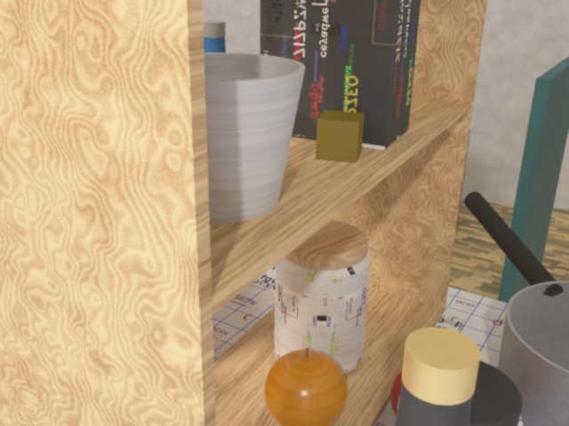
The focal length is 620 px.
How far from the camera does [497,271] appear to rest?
2489 mm

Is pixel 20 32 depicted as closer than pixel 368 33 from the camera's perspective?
Yes

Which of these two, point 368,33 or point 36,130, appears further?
point 368,33

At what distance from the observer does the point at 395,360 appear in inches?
24.13

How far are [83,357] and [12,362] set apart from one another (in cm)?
6.1

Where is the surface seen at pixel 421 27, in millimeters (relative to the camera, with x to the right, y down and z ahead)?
(137, -184, 615)

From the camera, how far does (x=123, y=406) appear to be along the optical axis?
29.9cm

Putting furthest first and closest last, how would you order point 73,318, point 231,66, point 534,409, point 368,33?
point 534,409
point 368,33
point 231,66
point 73,318

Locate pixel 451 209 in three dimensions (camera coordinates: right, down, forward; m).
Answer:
(0.179, -0.003, 0.663)

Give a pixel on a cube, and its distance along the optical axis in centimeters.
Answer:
(340, 136), 42.2 centimeters

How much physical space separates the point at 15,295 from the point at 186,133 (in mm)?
152

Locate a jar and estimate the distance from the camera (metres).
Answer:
(324, 295), 0.543 metres

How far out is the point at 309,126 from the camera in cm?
47.4

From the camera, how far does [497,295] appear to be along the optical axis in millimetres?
2313

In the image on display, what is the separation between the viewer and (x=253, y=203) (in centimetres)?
32.9

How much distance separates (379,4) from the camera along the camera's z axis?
0.42m

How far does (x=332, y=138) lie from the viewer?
42.4 centimetres

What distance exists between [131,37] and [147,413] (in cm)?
17.2

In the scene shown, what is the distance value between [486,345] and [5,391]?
1.581ft
